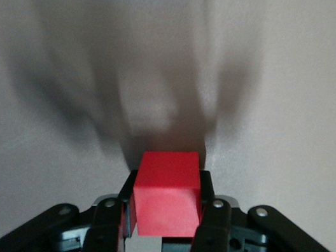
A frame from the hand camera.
width of the red cube @ x=168, y=193 in scene (mm):
34
length estimate for the red cube @ x=168, y=193 (mm):
48
